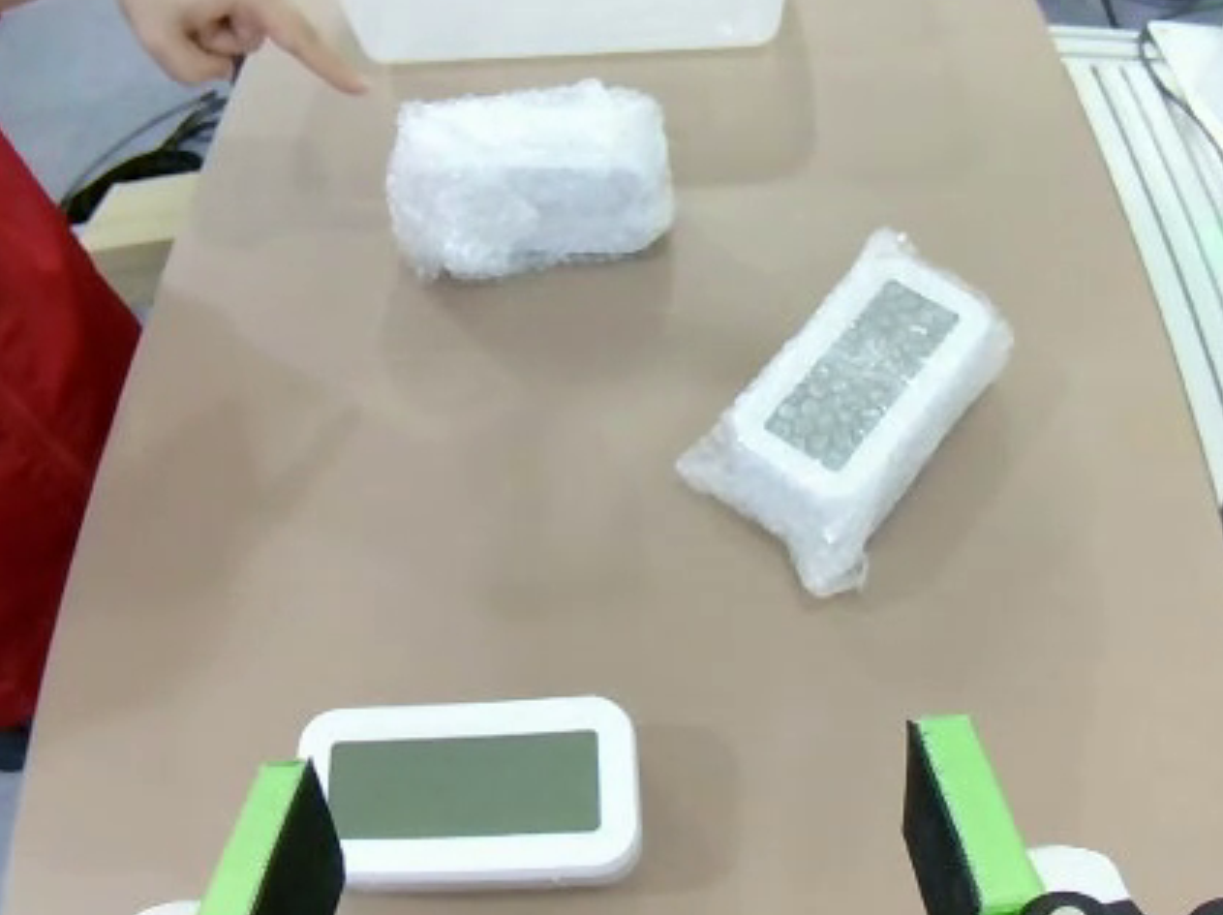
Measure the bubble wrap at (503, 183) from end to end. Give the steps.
Physical size ~ 14.8 cm
Opposite edges: (390, 197), (667, 164)
Size in the image = sqrt((667 - 390)**2 + (197 - 164)**2) = 279 px
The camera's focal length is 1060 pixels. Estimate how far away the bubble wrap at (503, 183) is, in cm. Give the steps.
Depth = focal length * physical size / size in the image = 1060 * 14.8 / 279 = 56.2 cm
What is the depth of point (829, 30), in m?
0.688
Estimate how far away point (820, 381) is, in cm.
47.0
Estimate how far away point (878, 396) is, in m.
0.462
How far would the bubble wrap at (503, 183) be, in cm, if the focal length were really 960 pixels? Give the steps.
Depth = focal length * physical size / size in the image = 960 * 14.8 / 279 = 50.9 cm
